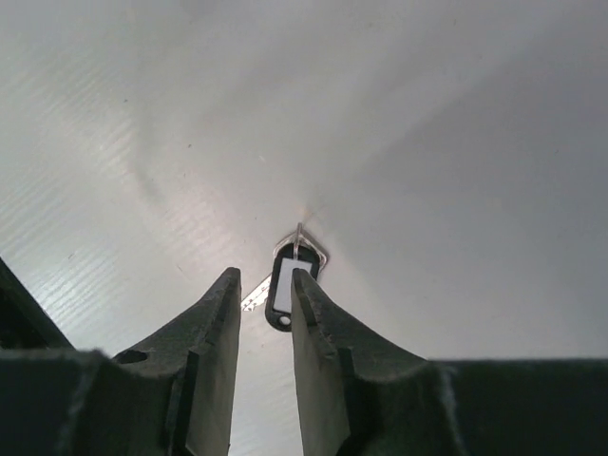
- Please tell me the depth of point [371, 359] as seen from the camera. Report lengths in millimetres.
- 72 millimetres
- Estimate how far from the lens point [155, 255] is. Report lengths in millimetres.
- 210 millimetres
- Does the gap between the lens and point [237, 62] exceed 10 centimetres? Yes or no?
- Yes
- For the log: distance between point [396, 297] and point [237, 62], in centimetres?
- 13.4 centimetres
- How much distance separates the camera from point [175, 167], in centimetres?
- 19.6 centimetres
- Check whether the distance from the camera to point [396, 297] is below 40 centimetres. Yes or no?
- Yes
